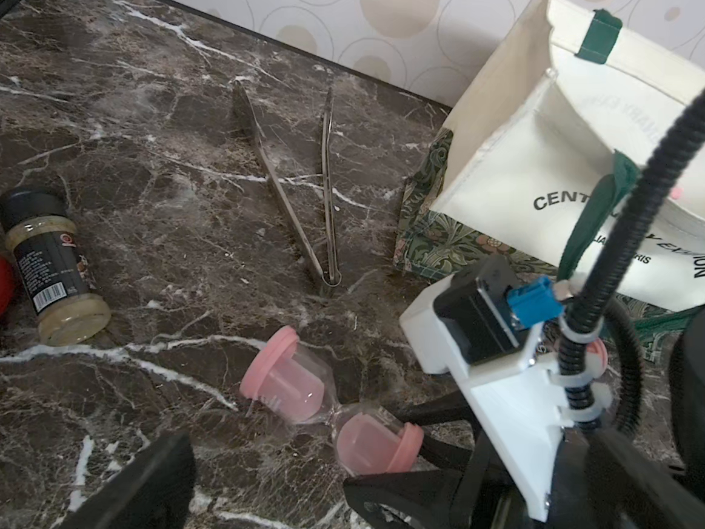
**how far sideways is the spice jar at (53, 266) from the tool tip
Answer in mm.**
About 223 millimeters left, I think.

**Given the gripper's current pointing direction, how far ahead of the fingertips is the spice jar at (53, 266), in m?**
Approximately 0.169 meters.

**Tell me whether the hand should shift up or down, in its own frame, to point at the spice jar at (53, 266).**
Go down.

